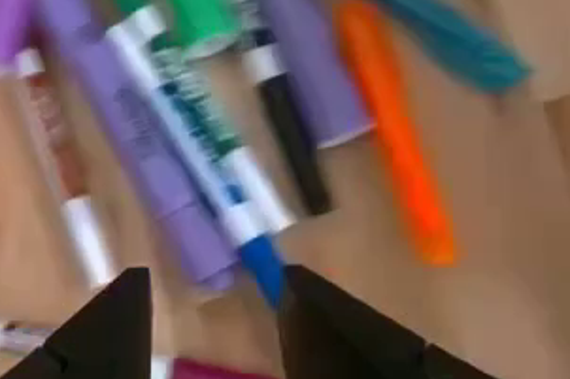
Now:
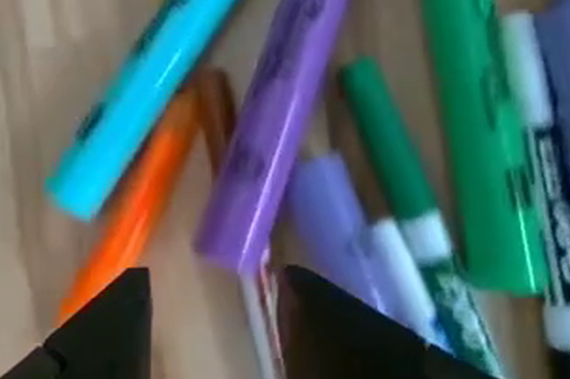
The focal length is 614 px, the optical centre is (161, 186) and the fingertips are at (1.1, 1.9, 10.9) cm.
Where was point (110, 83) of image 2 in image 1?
out of view
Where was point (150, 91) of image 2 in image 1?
out of view
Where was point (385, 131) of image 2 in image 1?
out of view
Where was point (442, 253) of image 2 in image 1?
[155, 33]
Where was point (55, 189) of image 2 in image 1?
out of view
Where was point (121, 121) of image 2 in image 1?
out of view
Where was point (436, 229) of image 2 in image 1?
[146, 15]
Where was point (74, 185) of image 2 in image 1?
out of view
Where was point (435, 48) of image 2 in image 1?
out of view
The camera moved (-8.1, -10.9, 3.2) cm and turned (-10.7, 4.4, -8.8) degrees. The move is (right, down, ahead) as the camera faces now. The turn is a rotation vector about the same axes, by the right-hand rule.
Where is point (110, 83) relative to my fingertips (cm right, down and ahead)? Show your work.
In image 1: out of view, so can't triangulate
Depth by eye ≈ 17.1 cm
Right of the camera = (x - centre x) * depth / focal length = (110 - 161) * 17.1 / 614 = -1.4 cm
Down from the camera = (y - centre y) * depth / focal length = (83 - 186) * 17.1 / 614 = -2.9 cm
From the fingertips = (right, down, depth) - fingertips = (-1.4, -2.9, 17.1) - (1.1, 1.9, 10.9) = (-2.5, -4.8, 6.2) cm
Between the fingers? no
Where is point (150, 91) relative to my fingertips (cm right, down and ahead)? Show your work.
In image 1: out of view, so can't triangulate
Depth by eye ≈ 16.8 cm
Right of the camera = (x - centre x) * depth / focal length = (150 - 161) * 16.8 / 614 = -0.3 cm
Down from the camera = (y - centre y) * depth / focal length = (91 - 186) * 16.8 / 614 = -2.6 cm
From the fingertips = (right, down, depth) - fingertips = (-0.3, -2.6, 16.8) - (1.1, 1.9, 10.9) = (-1.4, -4.5, 5.9) cm
Between the fingers? no
